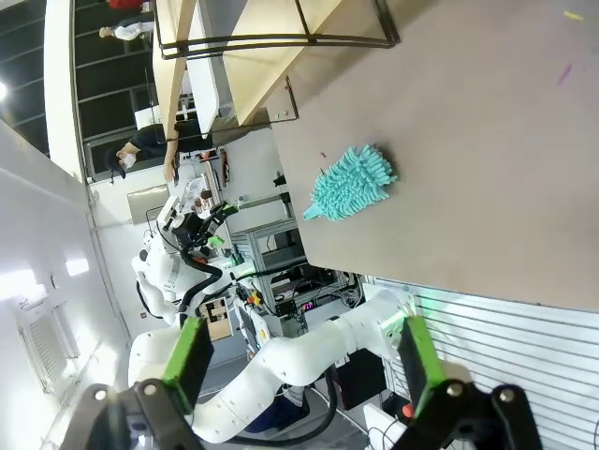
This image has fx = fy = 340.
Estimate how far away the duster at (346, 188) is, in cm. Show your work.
Physical span ≈ 10.9 cm
Opposite edges: (334, 164), (358, 212)
Span in pixels = √((358 − 334)² + (212 − 164)²) = 54 px
Depth = focal length × physical span / span in pixels = 340 × 10.9 / 54 = 68.6 cm
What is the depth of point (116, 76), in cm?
374.0
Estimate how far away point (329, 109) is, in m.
0.71
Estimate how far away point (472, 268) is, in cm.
47.5
